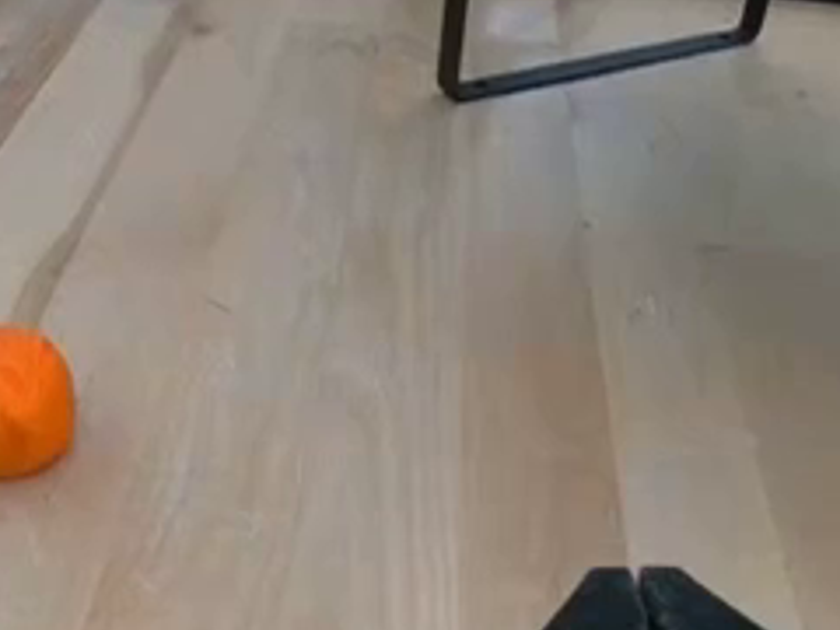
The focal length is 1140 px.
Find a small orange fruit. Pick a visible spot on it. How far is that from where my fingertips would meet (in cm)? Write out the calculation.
Where the fingertips would meet: pixel (628, 614), depth ≈ 10.9 cm
Small orange fruit: pixel (5, 407), depth ≈ 30.0 cm
Forward = object depth - fingertip depth = 30.0 - 10.9 = 19.1 cm
Right of the fingertips ≈ -14.7 cm
Down from the fingertips ≈ -2.2 cm
Distance = √(forward² + right² + down²) = √(19.1² + (-14.7)² + (-2.2)²) = 24.2 cm
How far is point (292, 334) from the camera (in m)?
0.379
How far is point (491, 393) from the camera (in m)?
0.369
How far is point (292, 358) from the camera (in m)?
0.369
